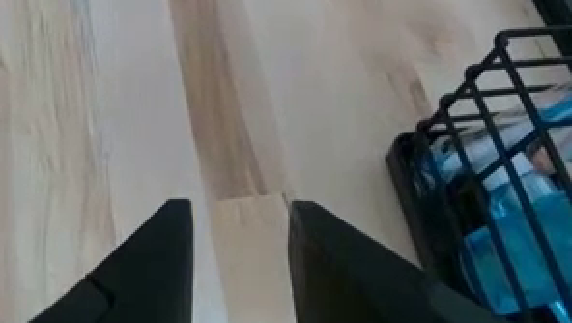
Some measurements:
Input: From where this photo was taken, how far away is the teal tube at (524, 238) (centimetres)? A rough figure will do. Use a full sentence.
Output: Measured from the camera, the teal tube at (524, 238) is 26 centimetres away.
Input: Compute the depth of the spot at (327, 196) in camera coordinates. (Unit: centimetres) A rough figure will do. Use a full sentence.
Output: Looking through the camera, the spot at (327, 196) is about 32 centimetres away.
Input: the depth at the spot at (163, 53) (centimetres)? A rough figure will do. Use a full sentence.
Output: The spot at (163, 53) sits 33 centimetres from the camera.
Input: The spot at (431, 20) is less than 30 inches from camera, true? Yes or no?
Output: Yes
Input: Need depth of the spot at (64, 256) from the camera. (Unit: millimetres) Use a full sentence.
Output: In this image, the depth of the spot at (64, 256) is roughly 268 millimetres.
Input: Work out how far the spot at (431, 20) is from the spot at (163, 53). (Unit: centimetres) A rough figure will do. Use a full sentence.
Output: The vector from the spot at (431, 20) to the spot at (163, 53) has a length of 16 centimetres.
